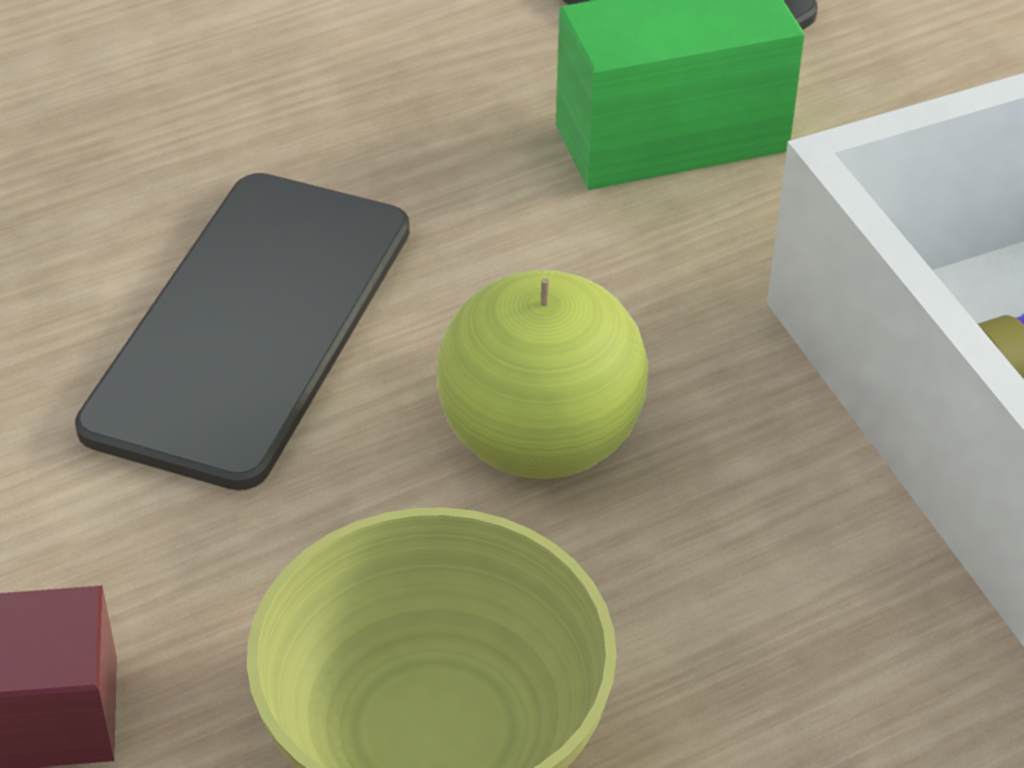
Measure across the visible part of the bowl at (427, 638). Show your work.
Physical span: about 10.4 cm
Edges: (248, 638), (614, 638)
Span in the image = 614 - 248 = 366 px
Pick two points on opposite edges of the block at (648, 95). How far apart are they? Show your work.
Physical span: about 9.0 cm
Edges: (556, 95), (796, 95)
Span in the image = 796 - 556 = 240 px
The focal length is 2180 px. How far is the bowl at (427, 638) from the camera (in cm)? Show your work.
Depth = focal length * physical span / span in the image = 2180 * 10.4 / 366 = 61.9 cm
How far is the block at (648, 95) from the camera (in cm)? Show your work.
Depth = focal length * physical span / span in the image = 2180 * 9.0 / 240 = 81.8 cm
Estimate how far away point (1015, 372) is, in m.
0.653
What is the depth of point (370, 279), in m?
0.776
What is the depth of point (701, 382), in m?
0.753
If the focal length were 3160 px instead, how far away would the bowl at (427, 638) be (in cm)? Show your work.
Depth = focal length * physical span / span in the image = 3160 * 10.4 / 366 = 89.8 cm
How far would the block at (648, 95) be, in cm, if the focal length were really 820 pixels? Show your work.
Depth = focal length * physical span / span in the image = 820 * 9.0 / 240 = 30.8 cm
